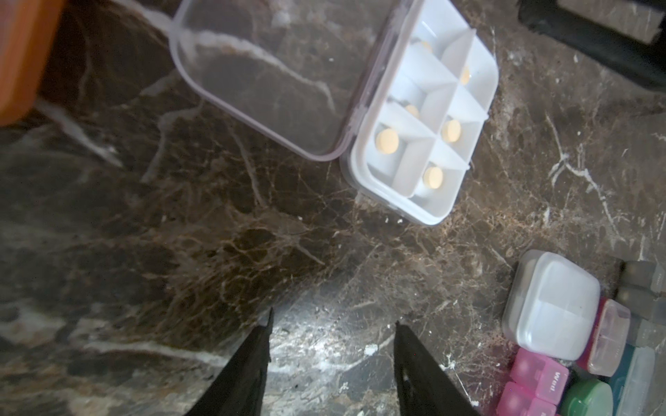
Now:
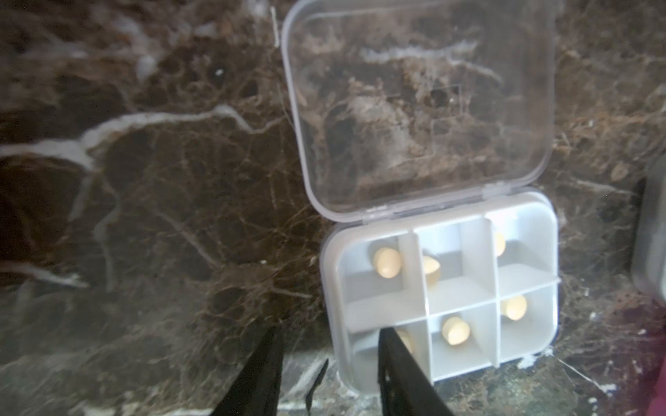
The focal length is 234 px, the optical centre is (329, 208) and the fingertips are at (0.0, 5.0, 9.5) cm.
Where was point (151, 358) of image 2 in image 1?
[148, 272]
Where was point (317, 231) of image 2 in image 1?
[348, 212]
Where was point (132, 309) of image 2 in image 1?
[158, 211]
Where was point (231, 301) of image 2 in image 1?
[259, 242]
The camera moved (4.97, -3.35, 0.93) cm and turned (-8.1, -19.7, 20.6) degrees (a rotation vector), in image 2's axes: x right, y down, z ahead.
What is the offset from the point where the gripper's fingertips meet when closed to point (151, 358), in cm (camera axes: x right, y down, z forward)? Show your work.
Same point in image 1: (148, 272)
Lens distortion: small
Without the rotation = (148, 272) rotated by (8.1, 19.7, -20.6) degrees = (276, 266)
Shift in x = 276 - 151 = 125 px
Pixels from centre = 276 - 329 = -53 px
Depth = (focal length × move right - pixels from centre × move ahead) / shift = (234 × 4.97 - (-53) × 0.93) / 125 = (1162.98 - (-49.29)) / 125 = 1212.27 / 125 = 9.7 cm
Right of the camera ≈ -7.4 cm
Down from the camera ≈ 5.9 cm
From the fingertips = (right, down, depth) - fingertips = (-7.4, 5.9, 9.7) - (0.0, 5.0, 9.5) = (-7.4, 0.9, 0.2) cm
Would closing now pinch that exact spot? no
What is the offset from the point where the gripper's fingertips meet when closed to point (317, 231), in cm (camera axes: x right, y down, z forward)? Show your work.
Same point in image 1: (348, 212)
Lens distortion: small
Without the rotation = (348, 212) rotated by (8.1, 19.7, -20.6) degrees = (428, 155)
Shift in x = 428 - 317 = 111 px
Pixels from centre = 428 - 329 = 99 px
Depth = (focal length × move right - pixels from centre × move ahead) / shift = (234 × 4.97 - 99 × 0.93) / 111 = (1162.98 - 92.07) / 111 = 1070.91 / 111 = 9.6 cm
Right of the camera = (x - centre x) × depth / focal length = (317 - 329) × 9.6 / 234 = -0.5 cm
Down from the camera = (y - centre y) × depth / focal length = (231 - 208) × 9.6 / 234 = 0.9 cm
From the fingertips = (right, down, depth) - fingertips = (-0.5, 0.9, 9.6) - (0.0, 5.0, 9.5) = (-0.5, -4.1, 0.1) cm
Would closing now pinch that exact spot? no
